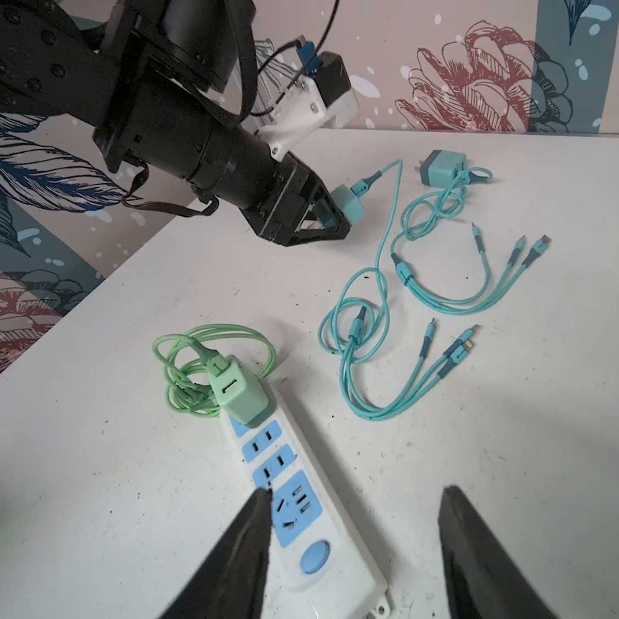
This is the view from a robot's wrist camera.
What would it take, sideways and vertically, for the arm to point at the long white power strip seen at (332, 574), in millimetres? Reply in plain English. The gripper is lined up with the long white power strip seen at (332, 574) once it moves 13 mm left and 143 mm down.
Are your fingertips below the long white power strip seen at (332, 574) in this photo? No.
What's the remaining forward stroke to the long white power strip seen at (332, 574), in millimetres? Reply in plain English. The gripper's remaining advance to be level with the long white power strip seen at (332, 574) is 56 mm.
